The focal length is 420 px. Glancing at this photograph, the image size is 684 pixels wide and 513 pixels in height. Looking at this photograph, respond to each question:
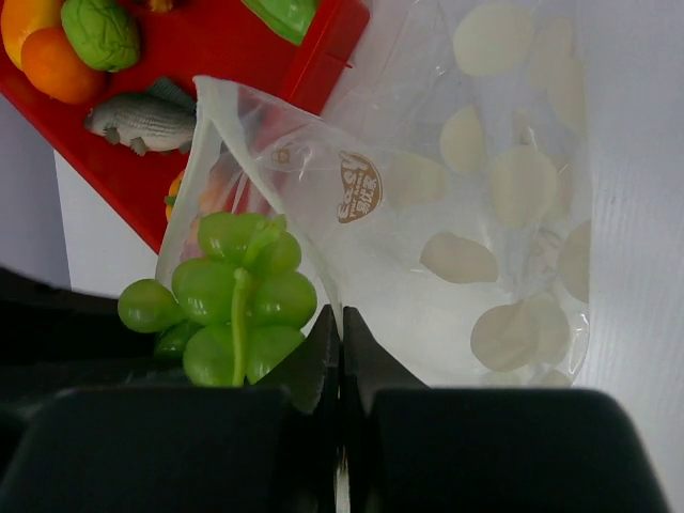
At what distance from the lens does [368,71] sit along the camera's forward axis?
13.63 inches

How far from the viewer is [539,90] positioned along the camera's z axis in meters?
0.29

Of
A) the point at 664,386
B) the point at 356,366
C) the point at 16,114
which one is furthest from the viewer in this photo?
the point at 16,114

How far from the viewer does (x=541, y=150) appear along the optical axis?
0.30m

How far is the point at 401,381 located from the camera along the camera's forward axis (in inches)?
3.18

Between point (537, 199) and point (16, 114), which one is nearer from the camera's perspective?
point (537, 199)

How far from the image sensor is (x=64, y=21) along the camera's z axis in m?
0.41

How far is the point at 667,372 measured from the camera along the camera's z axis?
0.29 meters

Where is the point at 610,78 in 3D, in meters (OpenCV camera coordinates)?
(0.174, -0.120, 0.272)

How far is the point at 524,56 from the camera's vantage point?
0.29 metres

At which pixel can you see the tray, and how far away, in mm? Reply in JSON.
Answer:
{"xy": [230, 64], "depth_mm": 407}

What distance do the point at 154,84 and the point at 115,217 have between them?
0.19m

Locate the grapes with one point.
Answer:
(227, 293)

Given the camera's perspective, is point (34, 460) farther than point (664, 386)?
No

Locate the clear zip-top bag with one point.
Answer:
(449, 214)

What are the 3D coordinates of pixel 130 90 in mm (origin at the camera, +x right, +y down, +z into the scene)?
(-247, -196, 476)

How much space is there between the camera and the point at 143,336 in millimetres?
156

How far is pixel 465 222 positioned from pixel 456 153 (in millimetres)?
54

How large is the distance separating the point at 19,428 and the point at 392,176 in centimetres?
28.7

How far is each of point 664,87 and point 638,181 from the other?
58 mm

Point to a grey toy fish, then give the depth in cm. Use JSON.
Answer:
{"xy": [144, 120], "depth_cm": 42.8}
